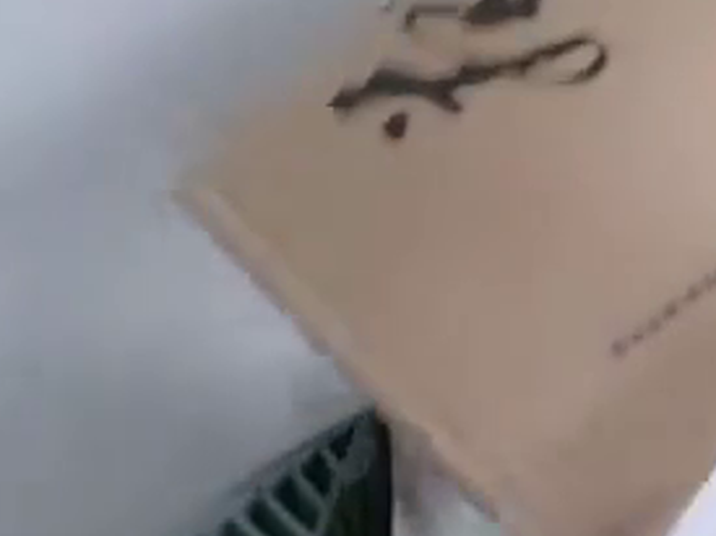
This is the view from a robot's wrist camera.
The depth of the spot at pixel <511, 409> is 99 mm.
The distance from the camera to the spot at pixel <235, 79> is 161 mm.
The distance separating the spot at pixel <686, 81> and the spot at pixel <3, 157> is roughly 98 mm.
Along the camera's viewing axis, the spot at pixel <509, 508> is 99 mm out.
From where the picture was taken, the spot at pixel <3, 157> is about 163 mm away.
Straight-line distance, the spot at pixel <235, 79> to the spot at pixel <540, 248>: 74 mm.
Seen from the camera, the spot at pixel <633, 253> lies at a depth of 100 mm.
From the look of it, the spot at pixel <540, 248> is 99 mm from the camera.
